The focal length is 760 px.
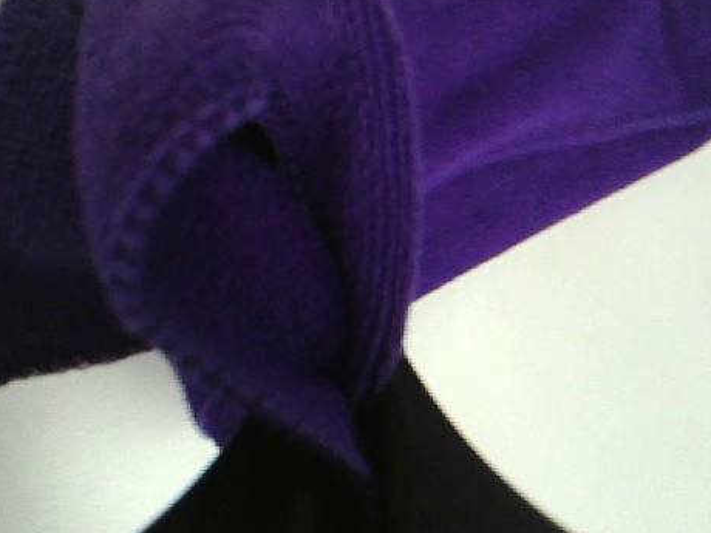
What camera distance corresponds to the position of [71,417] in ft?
0.625

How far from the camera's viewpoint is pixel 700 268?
0.264 meters

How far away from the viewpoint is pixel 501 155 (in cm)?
22.2

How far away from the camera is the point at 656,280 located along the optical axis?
25.7cm

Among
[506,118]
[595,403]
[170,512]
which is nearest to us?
[170,512]

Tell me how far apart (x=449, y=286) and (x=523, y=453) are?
5.8 cm

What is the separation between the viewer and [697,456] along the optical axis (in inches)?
10.62

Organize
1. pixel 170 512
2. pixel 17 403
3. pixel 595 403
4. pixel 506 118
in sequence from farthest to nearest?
pixel 595 403 → pixel 506 118 → pixel 17 403 → pixel 170 512

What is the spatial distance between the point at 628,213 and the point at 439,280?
2.88 inches

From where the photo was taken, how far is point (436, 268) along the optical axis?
0.221 metres

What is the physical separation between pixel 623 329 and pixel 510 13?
10.8cm

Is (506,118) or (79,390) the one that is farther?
(506,118)

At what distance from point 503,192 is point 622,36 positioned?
61 mm

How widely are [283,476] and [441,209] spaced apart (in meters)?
0.145

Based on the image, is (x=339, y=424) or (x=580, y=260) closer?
(x=339, y=424)

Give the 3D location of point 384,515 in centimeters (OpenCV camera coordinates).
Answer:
(0.3, 2.5, 7.9)

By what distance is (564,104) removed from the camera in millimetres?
226

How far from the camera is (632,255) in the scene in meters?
0.252

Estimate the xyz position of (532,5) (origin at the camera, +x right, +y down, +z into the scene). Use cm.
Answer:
(5.2, -7.7, 22.1)

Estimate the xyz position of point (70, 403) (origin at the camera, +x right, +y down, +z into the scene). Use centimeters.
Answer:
(-7.0, 3.3, 19.0)

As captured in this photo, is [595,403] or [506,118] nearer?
[506,118]

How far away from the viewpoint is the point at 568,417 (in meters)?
0.247

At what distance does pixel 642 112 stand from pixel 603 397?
9.2cm
